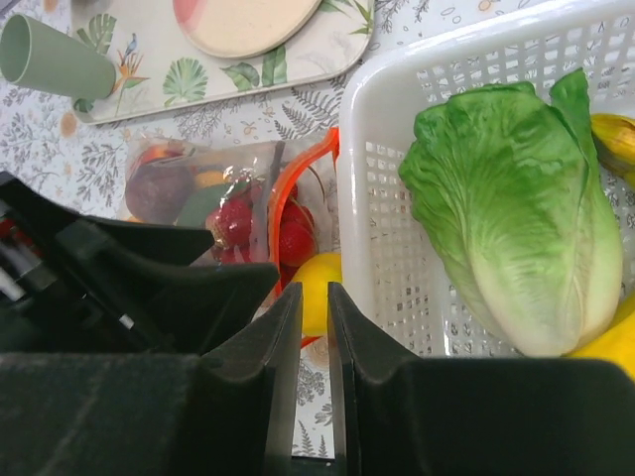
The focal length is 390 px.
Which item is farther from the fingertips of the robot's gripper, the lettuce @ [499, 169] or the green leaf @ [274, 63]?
The green leaf

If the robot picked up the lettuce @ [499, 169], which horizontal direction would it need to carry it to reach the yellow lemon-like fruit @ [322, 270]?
Left

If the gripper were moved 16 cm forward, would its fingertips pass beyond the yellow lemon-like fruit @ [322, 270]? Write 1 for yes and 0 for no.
1

